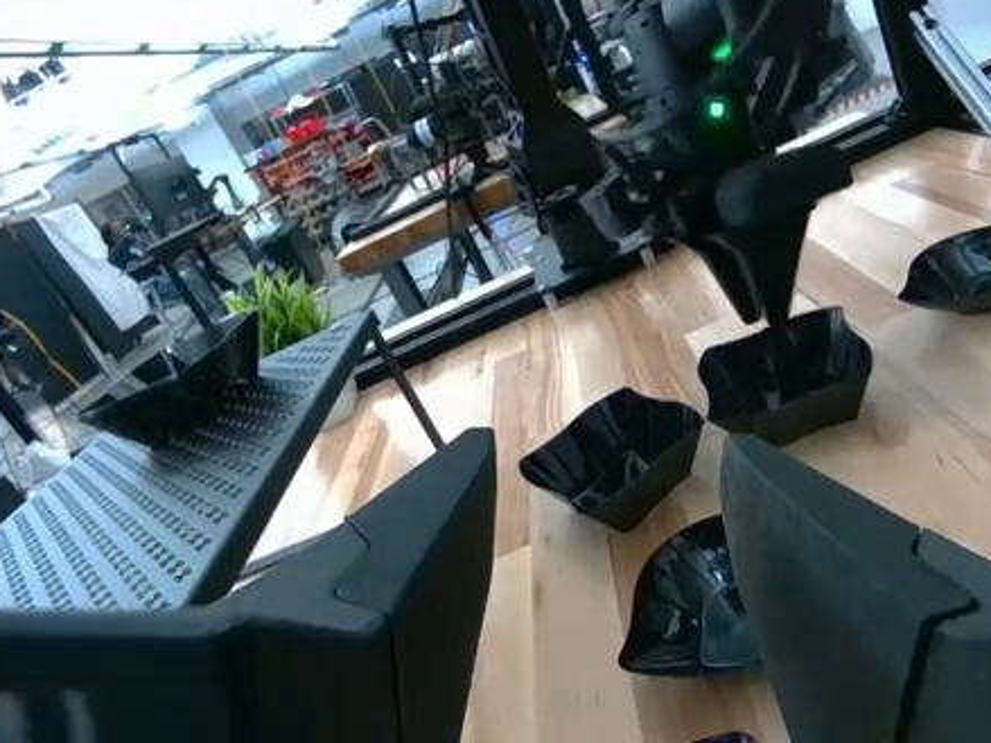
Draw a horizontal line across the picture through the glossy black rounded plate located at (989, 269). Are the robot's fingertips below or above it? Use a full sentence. In the picture, the robot's fingertips are below the glossy black rounded plate located at (989, 269).
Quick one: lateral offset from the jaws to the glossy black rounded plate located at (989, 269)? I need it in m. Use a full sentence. I need to move sideways to line up with the glossy black rounded plate located at (989, 269), and the move is 0.238 meters right.
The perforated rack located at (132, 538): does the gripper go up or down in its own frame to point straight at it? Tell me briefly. You'd move down.
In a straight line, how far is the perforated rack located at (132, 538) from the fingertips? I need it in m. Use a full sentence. The gap between the jaw tips and the perforated rack located at (132, 538) is about 0.301 meters.
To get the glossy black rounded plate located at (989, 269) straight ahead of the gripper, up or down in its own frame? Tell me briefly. The gripper should go down.
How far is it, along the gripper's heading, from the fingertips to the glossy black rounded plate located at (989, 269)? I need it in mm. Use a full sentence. Ignoring sideways offset, the glossy black rounded plate located at (989, 269) is ahead of the fingertips along the tool axis by 311 millimeters.
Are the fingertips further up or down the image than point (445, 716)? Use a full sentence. The fingertips are further up in the image.
